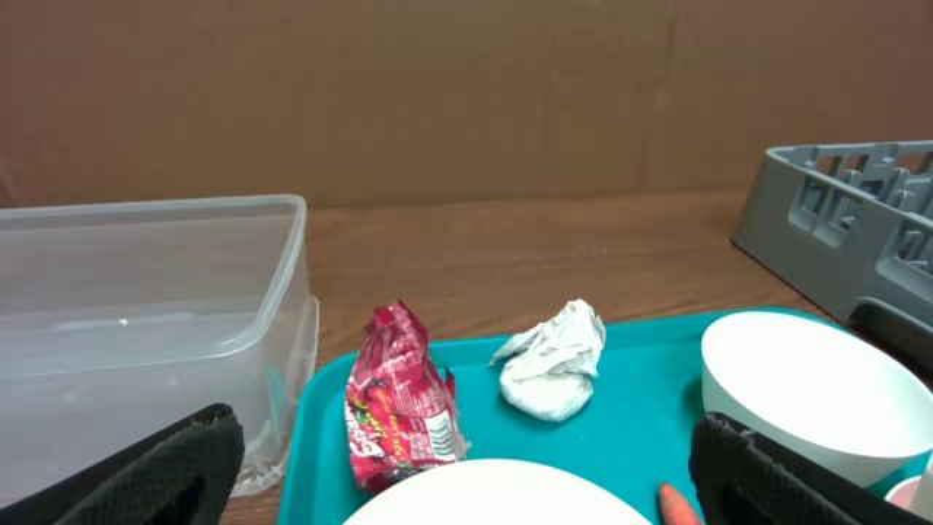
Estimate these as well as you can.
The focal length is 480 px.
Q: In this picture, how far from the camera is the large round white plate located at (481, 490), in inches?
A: Somewhere near 10 in.
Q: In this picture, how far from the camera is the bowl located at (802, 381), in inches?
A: Somewhere near 12 in.
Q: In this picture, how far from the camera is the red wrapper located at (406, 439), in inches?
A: Somewhere near 10 in.
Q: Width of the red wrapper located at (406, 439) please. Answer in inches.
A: 3 in or so.
